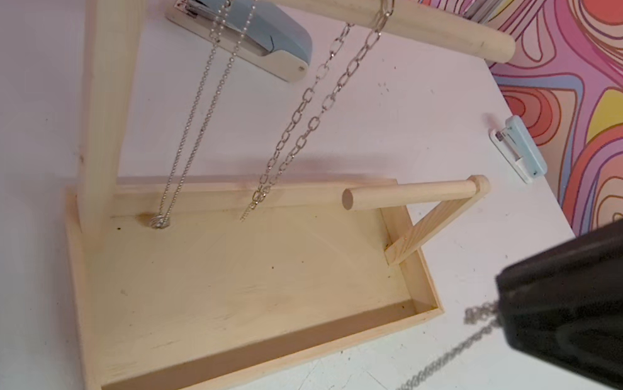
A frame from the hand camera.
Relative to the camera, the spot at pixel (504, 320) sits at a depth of 93 mm.
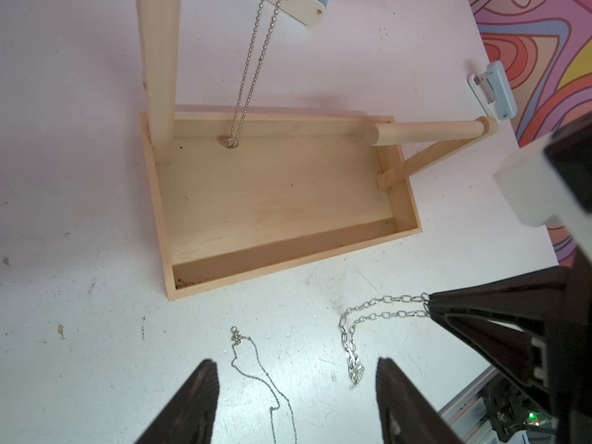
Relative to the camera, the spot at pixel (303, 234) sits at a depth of 316 mm.
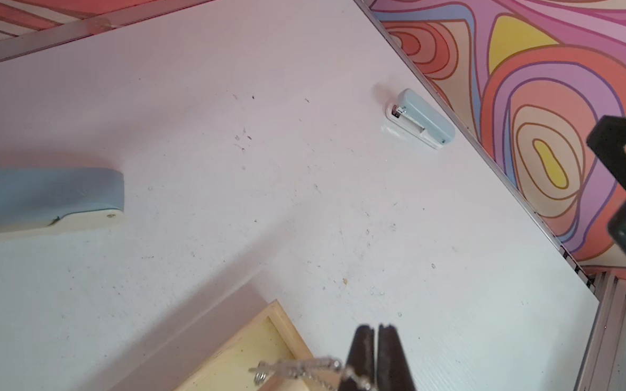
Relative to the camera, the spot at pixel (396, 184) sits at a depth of 489 mm.
